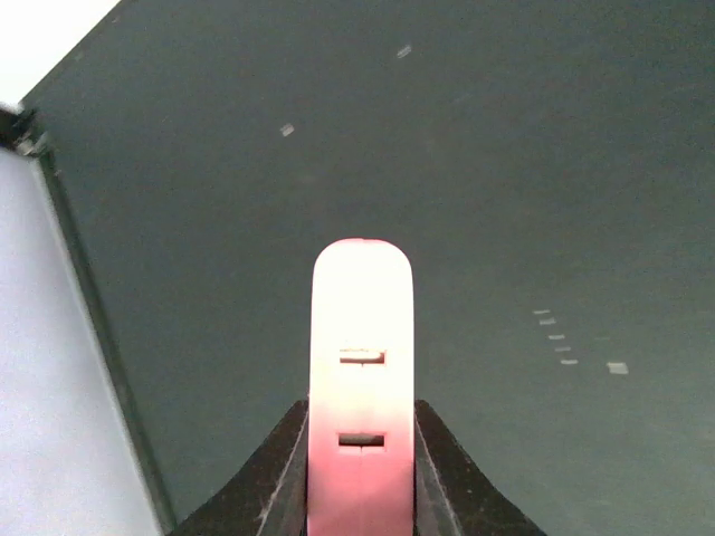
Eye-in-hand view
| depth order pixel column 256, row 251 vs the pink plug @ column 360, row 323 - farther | Pixel column 256, row 251. |
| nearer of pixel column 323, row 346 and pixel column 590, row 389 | Pixel column 323, row 346. |
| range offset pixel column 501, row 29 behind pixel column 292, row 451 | 16.5 cm. |
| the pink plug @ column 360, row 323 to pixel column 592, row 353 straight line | 18.0 cm. |
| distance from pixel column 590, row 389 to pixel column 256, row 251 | 20.1 cm. |
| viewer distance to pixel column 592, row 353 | 20.6 cm. |
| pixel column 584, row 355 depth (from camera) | 20.7 cm. |
